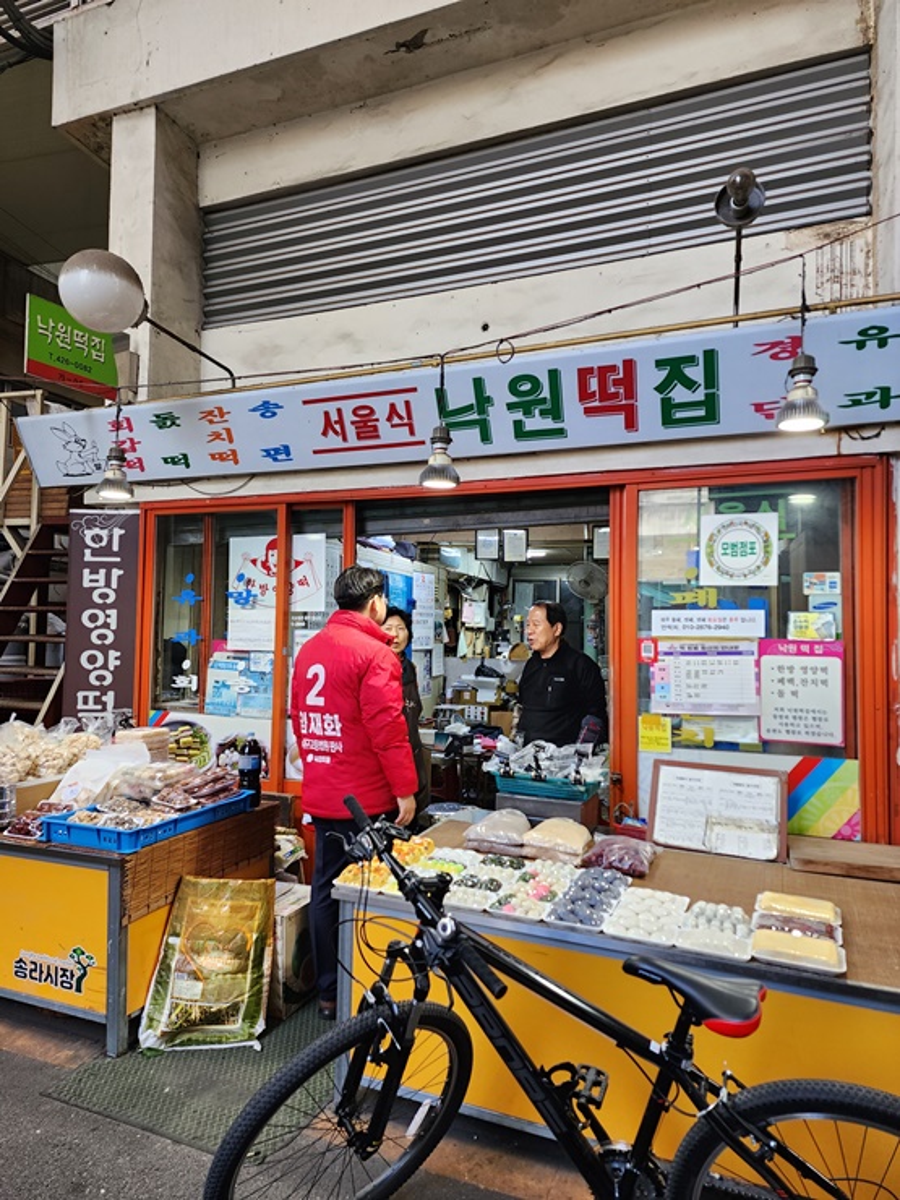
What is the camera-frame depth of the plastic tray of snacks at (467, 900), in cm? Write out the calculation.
Edges: (445, 895), (489, 905)
Actual size across the view ≈ 18.1 cm
Apparent size = √((489 − 445)² + (905 − 895)²) = 45 px
Focal length ≈ 690 px
Depth = focal length × actual size ÷ apparent size = 690 × 18.1 ÷ 45 = 277.5 cm
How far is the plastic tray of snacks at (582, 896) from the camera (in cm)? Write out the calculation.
Edges: (605, 869), (569, 928)
Actual size across the view ≈ 27.1 cm
Apparent size = √((605 − 569)² + (928 − 869)²) = 69 px
Depth = focal length × actual size ÷ apparent size = 690 × 27.1 ÷ 69 = 271.0 cm
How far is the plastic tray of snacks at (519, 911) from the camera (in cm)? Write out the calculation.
Edges: (490, 905), (547, 911)
Actual size across the view ≈ 22.3 cm
Apparent size = √((547 − 490)² + (911 − 905)²) = 57 px
Depth = focal length × actual size ÷ apparent size = 690 × 22.3 ÷ 57 = 269.9 cm
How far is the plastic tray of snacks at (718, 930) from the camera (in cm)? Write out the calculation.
Edges: (677, 928), (751, 942)
Actual size across the view ≈ 27.0 cm
Apparent size = √((751 − 677)² + (942 − 928)²) = 75 px
Depth = focal length × actual size ÷ apparent size = 690 × 27.0 ÷ 75 = 248.4 cm
